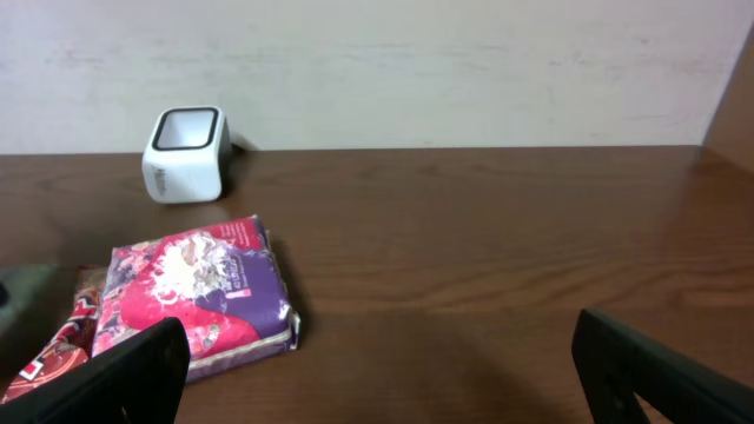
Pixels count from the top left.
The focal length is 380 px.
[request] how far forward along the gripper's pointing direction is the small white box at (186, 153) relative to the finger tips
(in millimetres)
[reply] Around 362 millimetres forward.
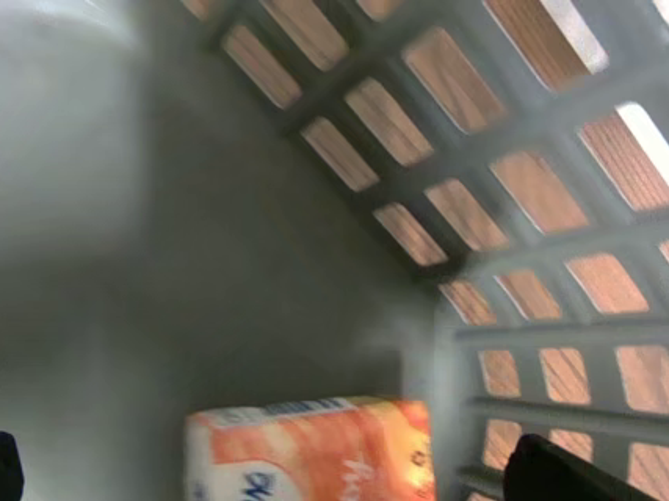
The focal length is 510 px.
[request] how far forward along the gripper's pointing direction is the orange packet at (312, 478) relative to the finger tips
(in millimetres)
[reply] Around 30 millimetres forward.
